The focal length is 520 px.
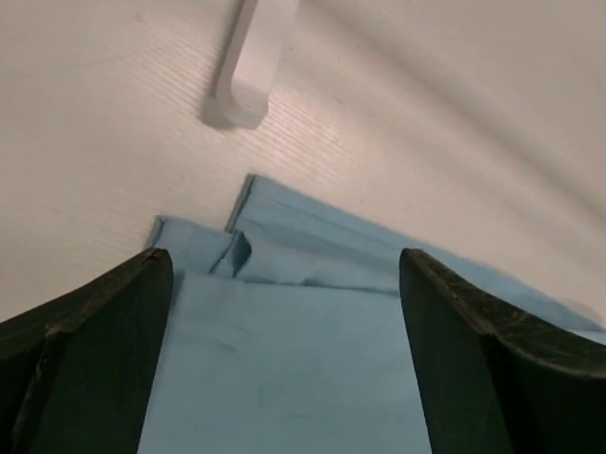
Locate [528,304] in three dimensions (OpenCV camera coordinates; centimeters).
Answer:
(22.4, 7.7, 52.0)

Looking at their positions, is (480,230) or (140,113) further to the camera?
(480,230)

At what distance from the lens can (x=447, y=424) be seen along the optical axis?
0.337 ft

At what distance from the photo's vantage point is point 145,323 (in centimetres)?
12.6

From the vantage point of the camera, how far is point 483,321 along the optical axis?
90mm

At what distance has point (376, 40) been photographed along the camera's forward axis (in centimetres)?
38.6

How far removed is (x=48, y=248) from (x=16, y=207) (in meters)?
0.029

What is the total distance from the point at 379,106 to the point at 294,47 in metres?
0.084

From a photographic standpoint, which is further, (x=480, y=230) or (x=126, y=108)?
(x=480, y=230)

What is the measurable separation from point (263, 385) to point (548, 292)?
32.4cm

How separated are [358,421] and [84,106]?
31.8 cm

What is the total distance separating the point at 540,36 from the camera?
1.554 feet

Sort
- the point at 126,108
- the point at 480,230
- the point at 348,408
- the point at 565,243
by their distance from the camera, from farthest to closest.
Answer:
1. the point at 565,243
2. the point at 480,230
3. the point at 348,408
4. the point at 126,108

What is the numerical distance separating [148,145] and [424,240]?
24.1 cm

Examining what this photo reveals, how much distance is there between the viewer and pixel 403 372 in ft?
1.475

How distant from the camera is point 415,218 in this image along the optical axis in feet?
1.416

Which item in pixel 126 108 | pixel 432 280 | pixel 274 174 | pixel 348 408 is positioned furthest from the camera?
pixel 348 408

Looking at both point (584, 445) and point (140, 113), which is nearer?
point (584, 445)

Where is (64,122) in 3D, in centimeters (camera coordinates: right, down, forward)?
(-13.6, -5.9, 29.2)

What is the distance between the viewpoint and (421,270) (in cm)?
12.1

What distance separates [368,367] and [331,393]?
0.125ft

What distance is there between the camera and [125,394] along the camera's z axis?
0.368 ft

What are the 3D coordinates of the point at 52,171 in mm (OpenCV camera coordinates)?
(-143, -31, 293)
